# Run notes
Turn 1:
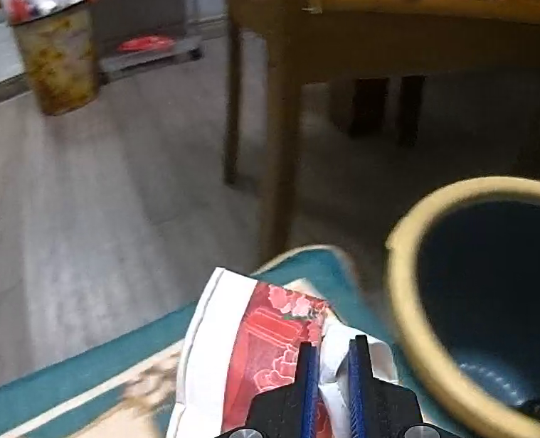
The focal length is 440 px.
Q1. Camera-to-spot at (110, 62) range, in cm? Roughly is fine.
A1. 121 centimeters

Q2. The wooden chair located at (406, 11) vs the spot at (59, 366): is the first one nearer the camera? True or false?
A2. False

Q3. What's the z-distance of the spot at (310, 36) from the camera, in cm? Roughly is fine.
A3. 34 centimeters

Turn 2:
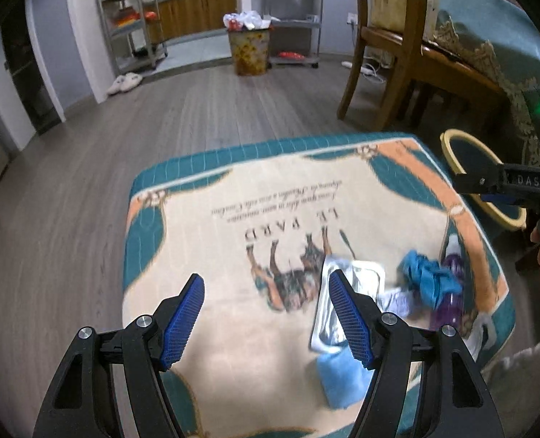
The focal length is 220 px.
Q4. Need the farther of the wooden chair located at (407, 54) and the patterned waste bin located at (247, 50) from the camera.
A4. The patterned waste bin

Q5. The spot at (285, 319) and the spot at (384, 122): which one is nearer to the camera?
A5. The spot at (285, 319)

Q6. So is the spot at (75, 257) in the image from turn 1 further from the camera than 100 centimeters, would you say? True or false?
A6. False

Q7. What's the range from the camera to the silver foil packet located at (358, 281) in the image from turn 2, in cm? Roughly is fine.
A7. 20 centimeters

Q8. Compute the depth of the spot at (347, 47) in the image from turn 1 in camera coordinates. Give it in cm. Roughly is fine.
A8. 36 centimeters

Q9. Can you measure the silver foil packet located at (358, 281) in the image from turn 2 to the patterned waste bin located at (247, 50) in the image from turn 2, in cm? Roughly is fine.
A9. 122 centimeters

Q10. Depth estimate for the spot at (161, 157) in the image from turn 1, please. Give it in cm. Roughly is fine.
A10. 90 centimeters

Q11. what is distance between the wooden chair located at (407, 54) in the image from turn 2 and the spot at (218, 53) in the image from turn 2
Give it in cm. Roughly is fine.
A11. 175 centimeters

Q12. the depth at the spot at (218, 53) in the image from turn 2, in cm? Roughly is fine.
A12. 149 centimeters

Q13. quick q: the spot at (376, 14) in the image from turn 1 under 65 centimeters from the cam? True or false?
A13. True

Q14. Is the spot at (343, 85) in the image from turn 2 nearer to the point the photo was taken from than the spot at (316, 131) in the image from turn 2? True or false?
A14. False

